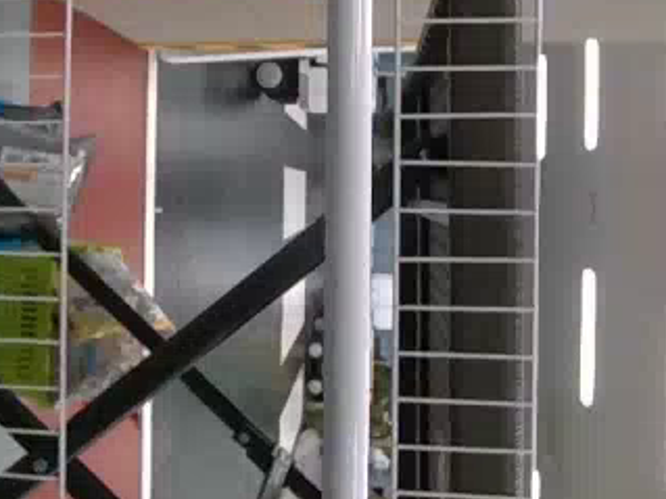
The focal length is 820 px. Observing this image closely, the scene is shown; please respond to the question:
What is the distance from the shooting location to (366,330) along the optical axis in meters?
0.214

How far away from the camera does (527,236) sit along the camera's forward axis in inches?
17.77

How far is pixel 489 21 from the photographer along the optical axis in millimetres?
449

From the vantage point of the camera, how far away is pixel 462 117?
45.6 centimetres

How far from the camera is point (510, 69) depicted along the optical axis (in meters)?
0.442

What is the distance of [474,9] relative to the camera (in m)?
0.459

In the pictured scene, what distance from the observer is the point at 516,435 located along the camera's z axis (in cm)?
46.1

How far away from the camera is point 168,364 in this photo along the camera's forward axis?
2.054ft
